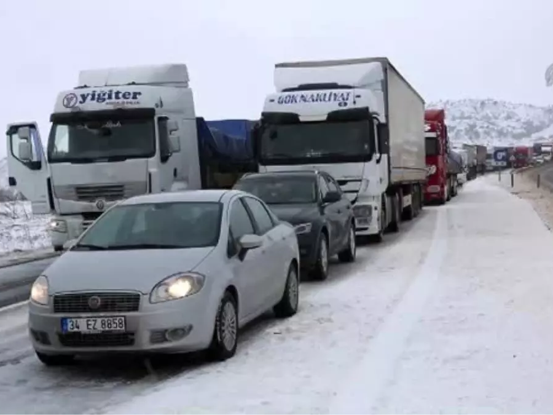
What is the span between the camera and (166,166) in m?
16.6

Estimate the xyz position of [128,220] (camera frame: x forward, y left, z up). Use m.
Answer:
(8.65, 1.47, -0.13)

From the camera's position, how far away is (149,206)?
8.85 metres

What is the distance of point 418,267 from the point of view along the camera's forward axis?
13586mm

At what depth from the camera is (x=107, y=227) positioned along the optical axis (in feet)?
28.2

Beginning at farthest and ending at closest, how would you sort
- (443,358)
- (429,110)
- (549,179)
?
1. (549,179)
2. (429,110)
3. (443,358)

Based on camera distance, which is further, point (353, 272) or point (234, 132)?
point (234, 132)

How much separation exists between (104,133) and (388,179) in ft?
21.4

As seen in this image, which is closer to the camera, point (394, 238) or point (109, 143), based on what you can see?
point (109, 143)

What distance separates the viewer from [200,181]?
61.0 feet

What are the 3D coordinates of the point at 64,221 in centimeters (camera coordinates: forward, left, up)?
(1677, 408, -26)

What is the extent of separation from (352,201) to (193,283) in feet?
34.8

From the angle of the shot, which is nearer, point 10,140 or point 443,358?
point 443,358

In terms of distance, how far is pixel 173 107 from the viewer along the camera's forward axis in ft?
57.2

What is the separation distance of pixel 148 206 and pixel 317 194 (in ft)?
17.7

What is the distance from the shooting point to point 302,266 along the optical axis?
12.4m

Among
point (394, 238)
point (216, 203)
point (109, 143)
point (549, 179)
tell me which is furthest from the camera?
point (549, 179)

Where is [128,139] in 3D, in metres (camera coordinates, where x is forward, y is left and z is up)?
(16.44, 2.79, 1.29)

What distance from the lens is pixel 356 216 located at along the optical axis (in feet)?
58.1

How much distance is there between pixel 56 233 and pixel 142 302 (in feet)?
33.8

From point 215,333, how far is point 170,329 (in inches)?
19.3

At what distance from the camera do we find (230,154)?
20294 mm

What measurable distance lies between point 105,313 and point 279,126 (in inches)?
435
